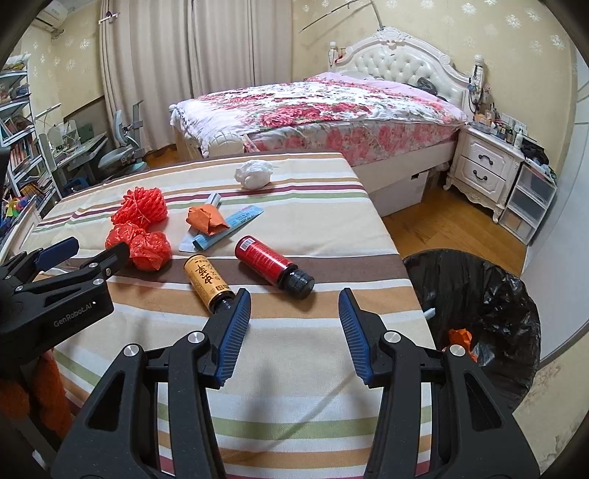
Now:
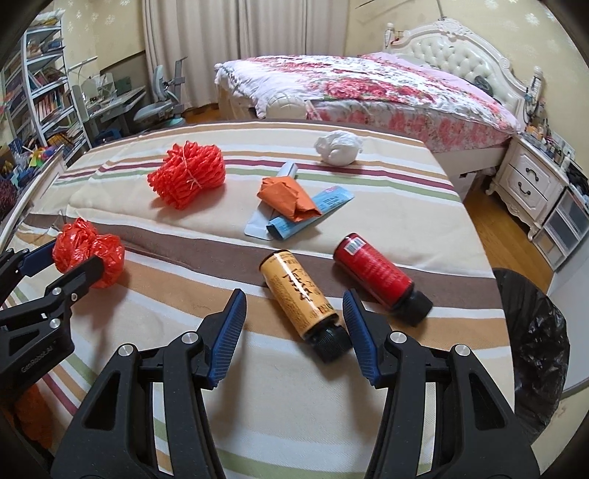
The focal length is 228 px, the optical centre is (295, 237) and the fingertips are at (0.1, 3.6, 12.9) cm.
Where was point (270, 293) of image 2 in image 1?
[192, 286]
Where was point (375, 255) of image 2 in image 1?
[263, 248]
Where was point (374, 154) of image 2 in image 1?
[289, 173]
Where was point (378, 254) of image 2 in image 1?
[266, 248]
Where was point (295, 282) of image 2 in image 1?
[202, 273]
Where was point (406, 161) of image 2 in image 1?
[317, 173]
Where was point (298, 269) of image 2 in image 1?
[206, 265]
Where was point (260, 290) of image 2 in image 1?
[187, 286]
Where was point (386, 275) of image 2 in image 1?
[268, 261]
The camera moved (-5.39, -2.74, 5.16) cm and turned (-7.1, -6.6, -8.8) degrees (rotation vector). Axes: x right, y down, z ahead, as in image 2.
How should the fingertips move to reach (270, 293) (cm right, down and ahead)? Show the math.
In image 1: (192, 286)
Lens distortion: too large to triangulate
Estimated depth ≈ 13.9 cm
Right of the camera = (x − centre x) × depth ÷ focal length = (270 − 295) × 13.9 ÷ 228 = -1.5 cm
Down from the camera = (y − centre y) × depth ÷ focal length = (293 − 237) × 13.9 ÷ 228 = 3.4 cm
From the fingertips = (right, down, depth) − fingertips = (-1.5, 3.4, 13.9) − (0.1, 3.6, 12.9) = (-1.6, -0.2, 1.0) cm
Would the fingertips close on that exact spot? maybe
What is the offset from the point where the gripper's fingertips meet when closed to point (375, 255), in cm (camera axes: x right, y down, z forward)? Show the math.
In image 1: (263, 248)
Lens distortion: small
Without the rotation = (263, 248) rotated by (7.1, 6.6, 8.8) degrees = (290, 217)
Shift in x = 290 − 375 = -85 px
Pixels from centre = 290 − 295 = -5 px
Depth = (focal length × move right − pixels from centre × move ahead) ÷ shift = (228 × (-5.39) − (-5) × 5.16) ÷ (-85) = (-1228.92 − (-25.8)) ÷ (-85) = -1203.12 ÷ (-85) = 14.2 cm
Right of the camera ≈ 5.2 cm
Down from the camera ≈ 1.1 cm
From the fingertips = (right, down, depth) − fingertips = (5.2, 1.1, 14.2) − (0.1, 3.6, 12.9) = (5.1, -2.5, 1.3) cm
Would the fingertips close on that exact spot? no
